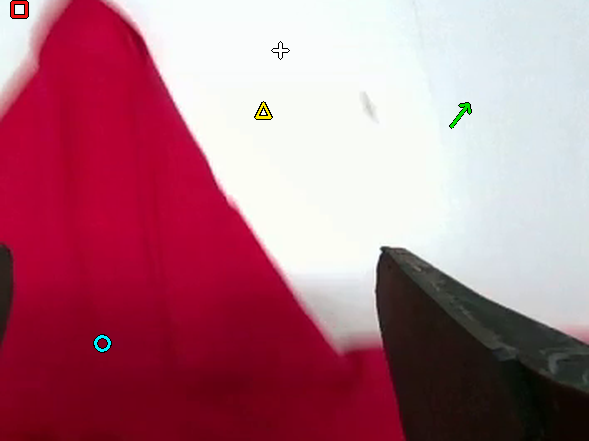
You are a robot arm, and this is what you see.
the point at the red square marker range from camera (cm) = 25.2
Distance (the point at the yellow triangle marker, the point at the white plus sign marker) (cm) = 2.6
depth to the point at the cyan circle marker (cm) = 24.5
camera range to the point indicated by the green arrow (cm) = 27.4
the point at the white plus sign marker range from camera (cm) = 26.5
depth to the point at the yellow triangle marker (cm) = 26.3
